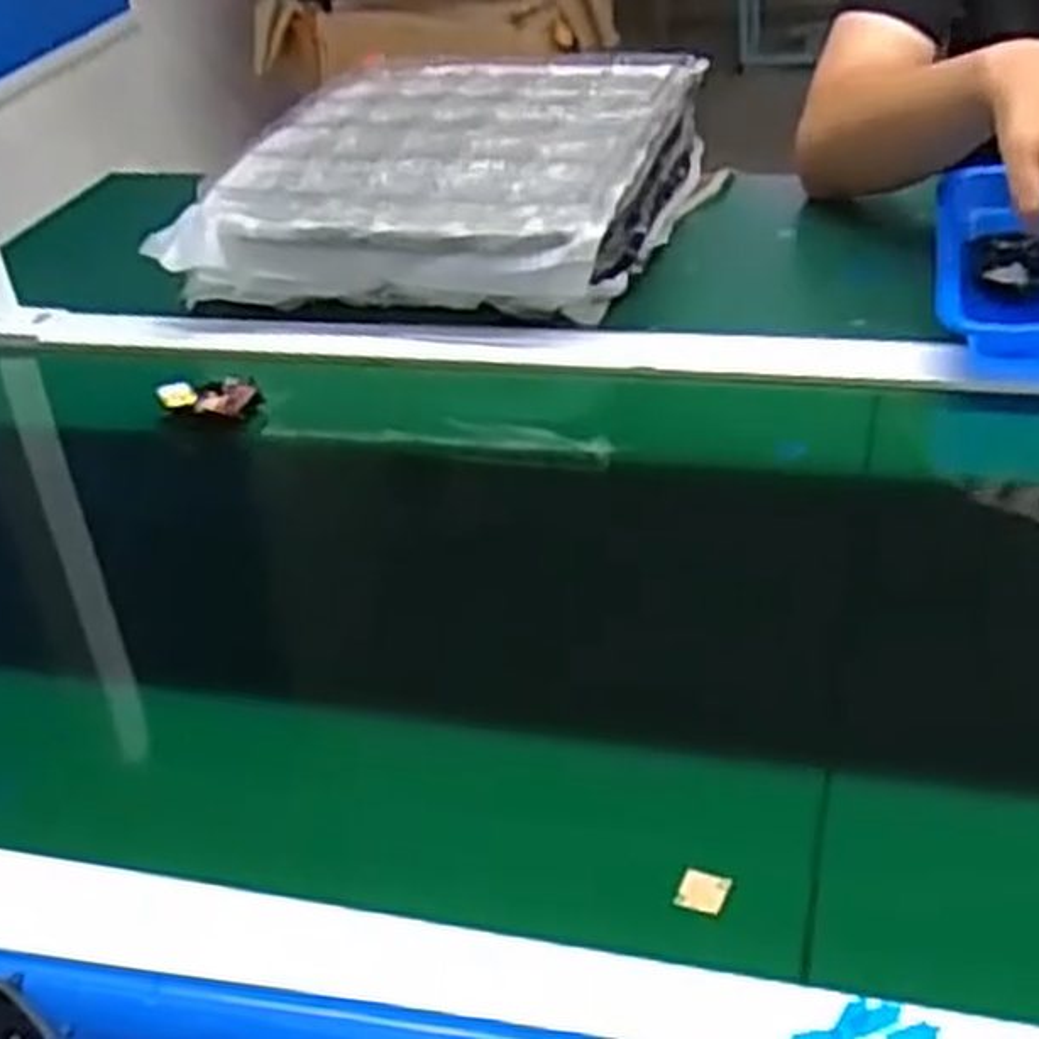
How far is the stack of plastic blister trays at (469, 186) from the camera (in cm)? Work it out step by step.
Endpoints: (200, 186), (722, 186)
Physical size ≈ 36.2 cm
Size in the image = 722 - 200 = 522 px
Focal length ≈ 1320 px
Distance from the camera = focal length * physical size / size in the image = 1320 * 36.2 / 522 = 91.5 cm
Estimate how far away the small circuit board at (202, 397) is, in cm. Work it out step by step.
Endpoints: (156, 398), (263, 398)
Physical size ≈ 6.2 cm
Size in the image = 263 - 156 = 107 px
Distance from the camera = focal length * physical size / size in the image = 1320 * 6.2 / 107 = 76.5 cm
